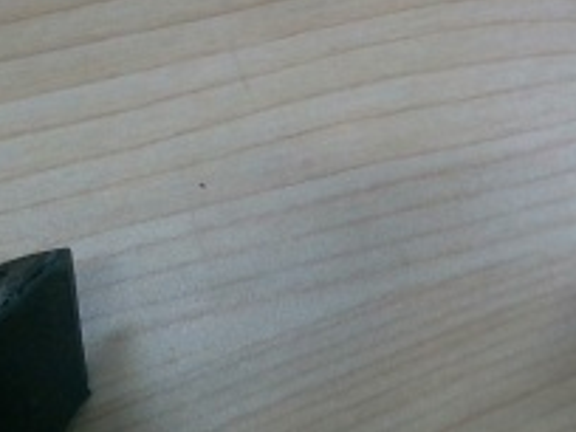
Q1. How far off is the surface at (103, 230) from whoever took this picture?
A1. 11.0 centimetres

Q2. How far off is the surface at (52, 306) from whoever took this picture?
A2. 7.9 centimetres

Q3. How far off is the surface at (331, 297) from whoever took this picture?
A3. 10.3 centimetres

